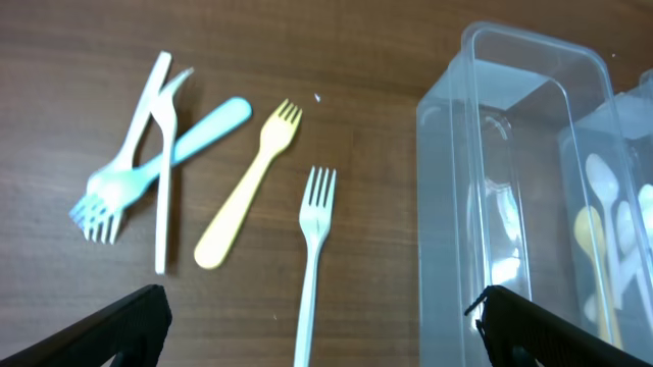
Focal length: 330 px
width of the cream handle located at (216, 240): 0.019 m.
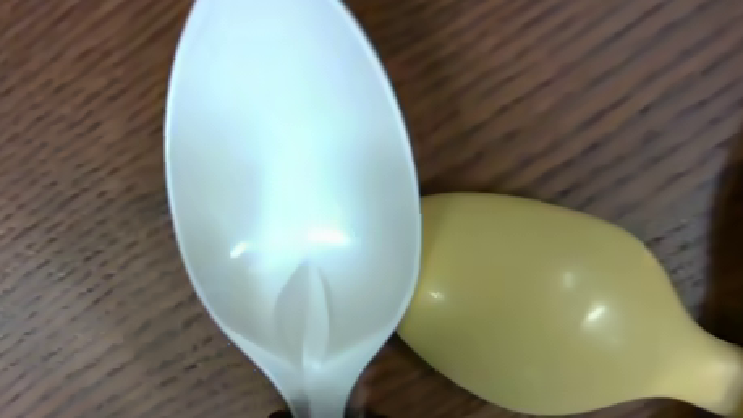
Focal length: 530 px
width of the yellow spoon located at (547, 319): 0.032 m.
